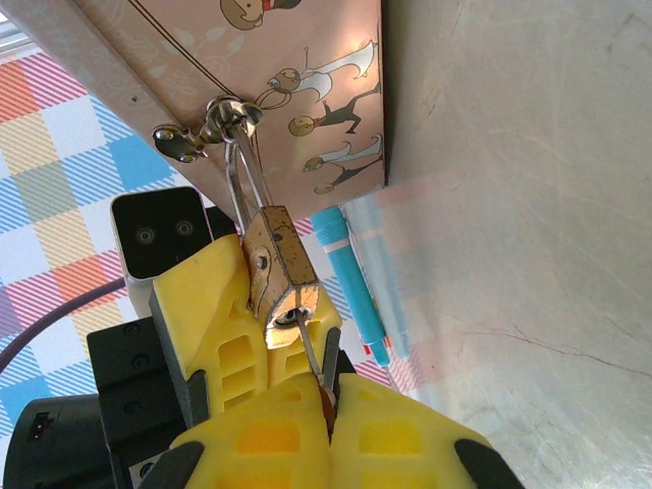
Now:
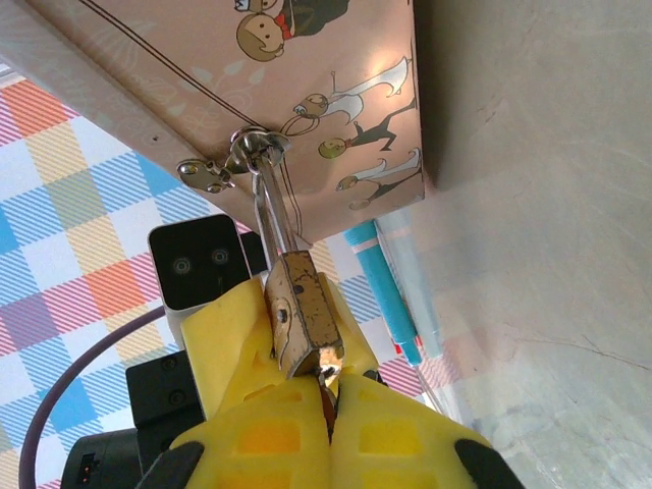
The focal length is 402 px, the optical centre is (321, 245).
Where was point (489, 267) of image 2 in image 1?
[438, 261]
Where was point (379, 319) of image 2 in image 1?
[350, 320]
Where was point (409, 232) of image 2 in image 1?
[374, 231]
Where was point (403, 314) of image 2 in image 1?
[373, 314]
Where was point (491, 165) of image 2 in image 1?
[435, 158]
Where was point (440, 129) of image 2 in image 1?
[393, 125]
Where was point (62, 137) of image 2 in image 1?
[33, 127]
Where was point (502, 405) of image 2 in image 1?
[456, 401]
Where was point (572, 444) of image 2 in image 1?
[510, 434]
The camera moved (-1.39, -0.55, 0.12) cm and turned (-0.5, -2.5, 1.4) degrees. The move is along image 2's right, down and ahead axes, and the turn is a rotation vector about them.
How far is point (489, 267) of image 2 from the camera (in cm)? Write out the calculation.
Match in image 1: (438, 261)
Lens distortion: small
With the camera's turn undone = (438, 261) rotated by (0.5, 2.5, -1.4) degrees = (458, 255)
Parallax in x = 458 - 489 = -31 px
Pixels from centre = 458 - 321 = 137 px
Depth = (focal length * move right - pixels from centre * move ahead) / parallax = (402 * (-1.39) - 137 * 0.12) / (-31) = (-558.78 - 16.44) / (-31) = -575.22 / (-31) = 18.6 cm
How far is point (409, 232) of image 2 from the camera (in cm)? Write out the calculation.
Match in image 1: (374, 231)
Lens distortion: small
With the camera's turn undone = (374, 231) rotated by (0.5, 2.5, -1.4) degrees = (392, 226)
Parallax in x = 392 - 409 = -17 px
Pixels from centre = 392 - 321 = 71 px
Depth = (focal length * move right - pixels from centre * move ahead) / parallax = (402 * (-1.39) - 71 * 0.12) / (-17) = (-558.78 - 8.52) / (-17) = -567.3 / (-17) = 33.4 cm
